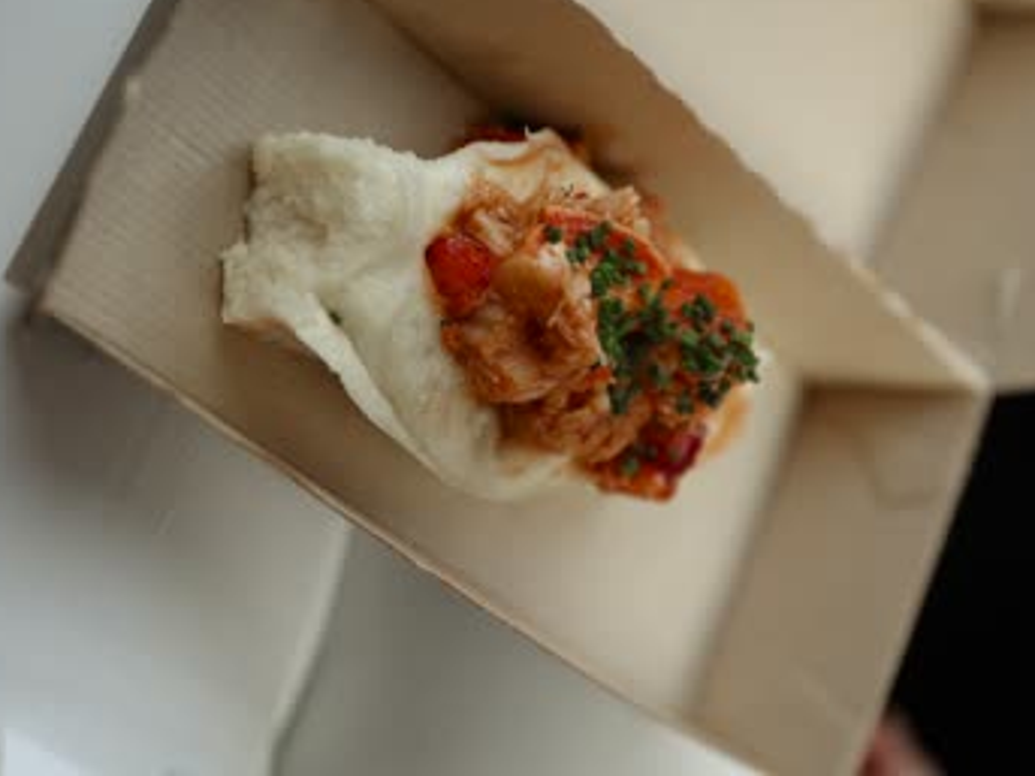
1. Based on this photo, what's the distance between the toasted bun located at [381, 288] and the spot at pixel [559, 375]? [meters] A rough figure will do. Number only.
0.04
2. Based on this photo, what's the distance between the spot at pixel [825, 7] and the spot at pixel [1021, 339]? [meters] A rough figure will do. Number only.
0.09
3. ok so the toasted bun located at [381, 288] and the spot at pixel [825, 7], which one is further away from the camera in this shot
spot at pixel [825, 7]
